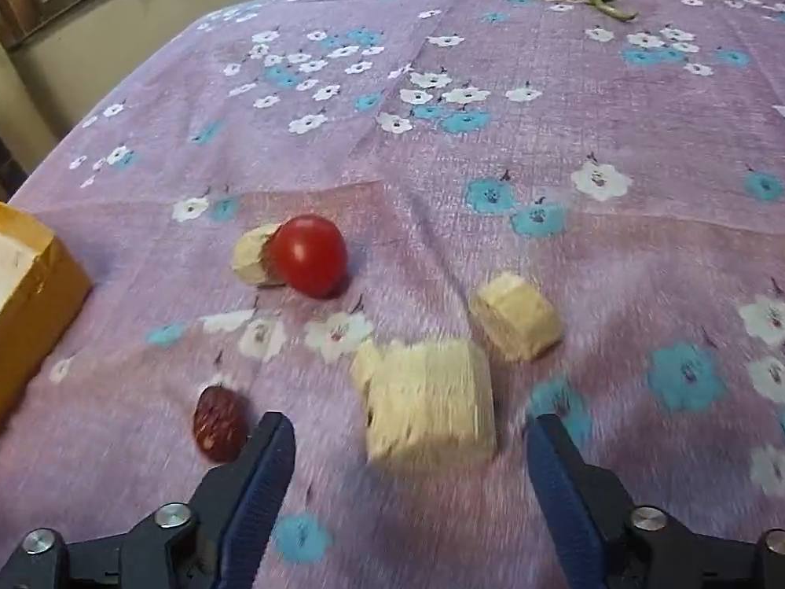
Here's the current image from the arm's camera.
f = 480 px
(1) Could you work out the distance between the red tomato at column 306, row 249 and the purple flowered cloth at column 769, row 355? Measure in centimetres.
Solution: 17 centimetres
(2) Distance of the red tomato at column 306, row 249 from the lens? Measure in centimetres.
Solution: 17 centimetres
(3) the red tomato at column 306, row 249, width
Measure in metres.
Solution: 0.03 metres
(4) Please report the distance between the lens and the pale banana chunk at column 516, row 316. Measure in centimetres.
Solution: 14 centimetres
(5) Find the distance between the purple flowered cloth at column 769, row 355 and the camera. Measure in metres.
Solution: 0.13 metres
